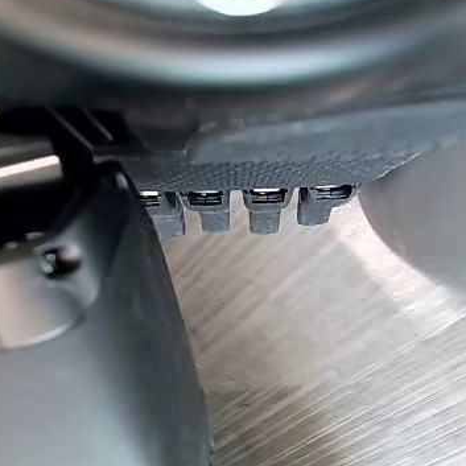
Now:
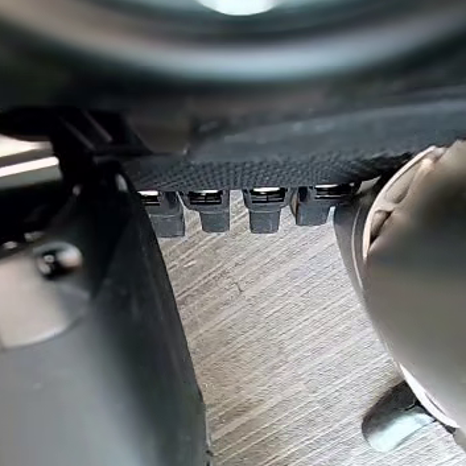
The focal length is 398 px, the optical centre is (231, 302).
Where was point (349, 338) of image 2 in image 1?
[371, 329]
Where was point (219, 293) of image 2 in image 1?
[247, 297]
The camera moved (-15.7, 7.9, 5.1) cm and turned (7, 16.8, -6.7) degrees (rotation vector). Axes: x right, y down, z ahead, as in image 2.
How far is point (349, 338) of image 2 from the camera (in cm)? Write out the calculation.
Same point in image 1: (371, 329)
Lens distortion: small
Corrected for the turn = (371, 329) rotated by (-7, -16.8, 6.7) degrees = (244, 385)
Shift in x = 244 − 349 = -105 px
Pixels from centre = 244 − 231 = 13 px
Depth = (focal length × move right − pixels from centre × move ahead) ÷ shift = (398 × (-15.7) − 13 × 5.1) ÷ (-105) = (-6248.6 − 66.3) ÷ (-105) = -6314.9 ÷ (-105) = 60.1 cm
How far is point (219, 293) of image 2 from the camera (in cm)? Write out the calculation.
Same point in image 1: (247, 297)
Lens distortion: small
Corrected for the turn = (247, 297) rotated by (-7, -16.8, 6.7) degrees = (125, 342)
Shift in x = 125 − 219 = -94 px
Pixels from centre = 125 − 231 = -106 px
Depth = (focal length × move right − pixels from centre × move ahead) ÷ shift = (398 × (-15.7) − (-106) × 5.1) ÷ (-94) = (-6248.6 − (-540.6)) ÷ (-94) = -5708 ÷ (-94) = 60.7 cm
